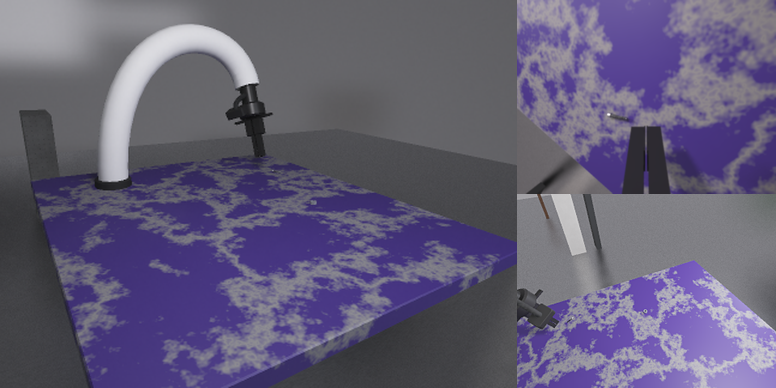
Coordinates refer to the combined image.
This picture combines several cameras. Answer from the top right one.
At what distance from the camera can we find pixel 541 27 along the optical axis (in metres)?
0.204

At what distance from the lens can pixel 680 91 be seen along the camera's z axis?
16.7 centimetres

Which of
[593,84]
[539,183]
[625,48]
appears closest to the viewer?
[625,48]

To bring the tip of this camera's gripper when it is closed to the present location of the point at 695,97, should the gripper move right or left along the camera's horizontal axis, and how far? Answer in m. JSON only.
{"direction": "right", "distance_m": 0.053}

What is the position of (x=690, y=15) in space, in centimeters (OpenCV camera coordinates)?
(4.3, -7.8, 14.7)

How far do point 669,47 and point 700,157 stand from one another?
5.07 inches

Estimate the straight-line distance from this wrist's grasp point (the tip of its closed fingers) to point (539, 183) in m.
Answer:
1.967

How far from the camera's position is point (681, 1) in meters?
0.147

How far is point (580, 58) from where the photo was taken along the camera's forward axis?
0.197 metres

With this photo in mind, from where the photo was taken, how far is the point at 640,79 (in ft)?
0.584

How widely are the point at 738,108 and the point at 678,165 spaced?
3.84 inches

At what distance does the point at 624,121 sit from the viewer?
198 mm

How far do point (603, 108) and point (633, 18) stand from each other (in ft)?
0.380

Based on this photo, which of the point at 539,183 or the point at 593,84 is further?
the point at 539,183

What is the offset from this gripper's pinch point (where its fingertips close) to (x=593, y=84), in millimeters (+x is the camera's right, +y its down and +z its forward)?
(-69, -52, 58)

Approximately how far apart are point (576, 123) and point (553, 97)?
5.2 centimetres

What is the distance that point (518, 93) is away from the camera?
24.9cm

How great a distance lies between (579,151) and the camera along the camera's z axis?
0.776 ft

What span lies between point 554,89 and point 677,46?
184mm

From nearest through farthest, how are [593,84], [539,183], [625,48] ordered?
[625,48] < [593,84] < [539,183]

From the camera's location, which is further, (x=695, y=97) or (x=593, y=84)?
(x=593, y=84)

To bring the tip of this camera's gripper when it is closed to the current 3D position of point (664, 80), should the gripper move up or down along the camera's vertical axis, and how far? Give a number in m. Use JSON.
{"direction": "up", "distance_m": 0.055}

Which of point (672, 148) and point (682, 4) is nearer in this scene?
point (682, 4)

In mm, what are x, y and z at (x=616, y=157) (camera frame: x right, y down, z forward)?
(-42, 85, 216)

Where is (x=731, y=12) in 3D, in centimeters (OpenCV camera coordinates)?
(7.6, -7.6, 13.6)

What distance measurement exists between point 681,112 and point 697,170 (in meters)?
0.076

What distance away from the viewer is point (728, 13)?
137 mm
